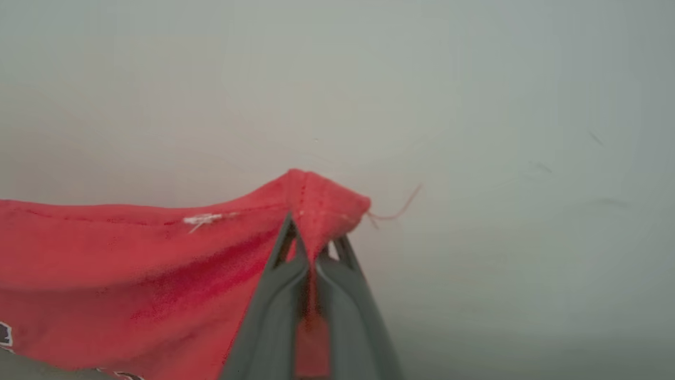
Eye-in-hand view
Q: Which one is more distant from the lens: the spot at pixel column 115, row 157 or the spot at pixel column 542, row 80?
A: spot at pixel column 115, row 157
Q: Taking 150 millimetres as the threshold, is the spot at pixel column 470, row 162 beyond it from the camera?
A: yes
Q: Report the depth value at the spot at pixel column 96, row 25. (in mm) Number only.
A: 228
Q: What's the camera depth reading for the spot at pixel column 487, row 262 in mm? Number only.
A: 296
Q: Please tell me the depth of the spot at pixel column 387, row 196 as seen from the camera. (in mm) Number only.
A: 274
Q: Estimate the distance from the camera to the spot at pixel column 650, row 316. (in mm) Number only.
A: 307
Q: Determine the distance from the spot at pixel column 96, row 25 to the spot at pixel column 650, row 316. (in mm) Number only.
A: 498
